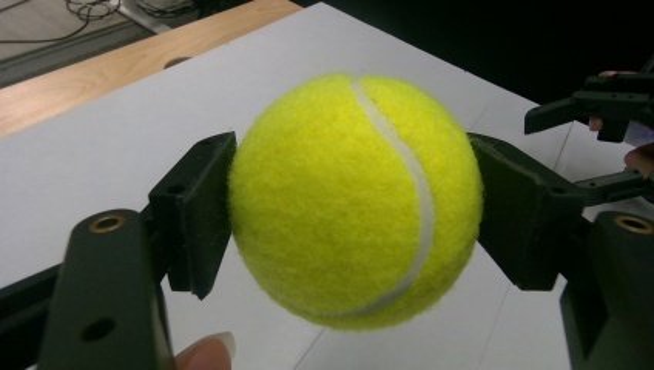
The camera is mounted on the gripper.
the spot at pixel (256, 174) range from camera ... 8.5 centimeters
the spot at pixel (349, 353) range from camera ... 20.8 centimeters
the spot at pixel (40, 125) range from camera ... 29.0 centimeters
the spot at pixel (583, 329) range from camera ... 6.8 centimeters
the spot at pixel (136, 108) range from camera ... 31.8 centimeters
the spot at pixel (259, 332) range from camera ... 20.8 centimeters
the spot at pixel (239, 309) range from camera ... 21.5 centimeters
